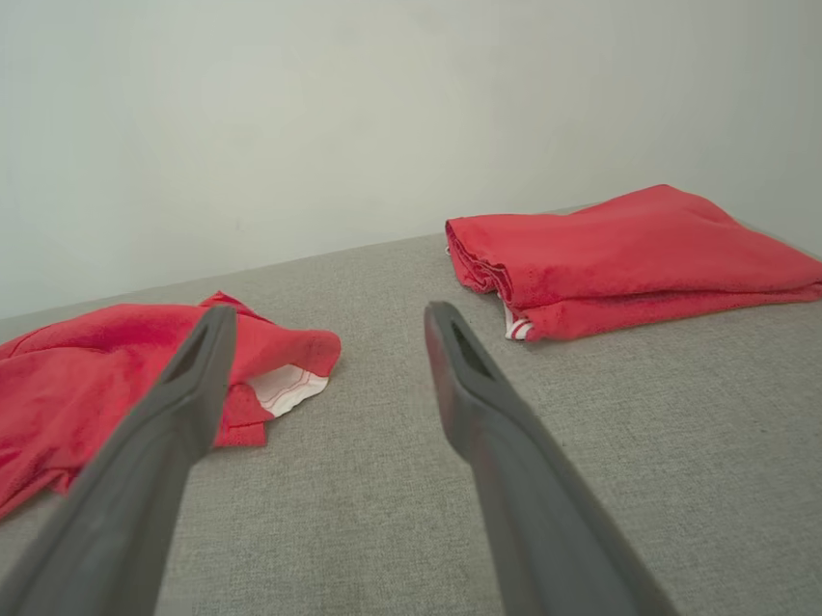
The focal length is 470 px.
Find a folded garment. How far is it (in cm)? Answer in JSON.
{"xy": [627, 260], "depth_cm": 28.8}
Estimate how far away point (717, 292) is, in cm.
28.2
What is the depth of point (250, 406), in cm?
26.1
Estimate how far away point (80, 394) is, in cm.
26.6
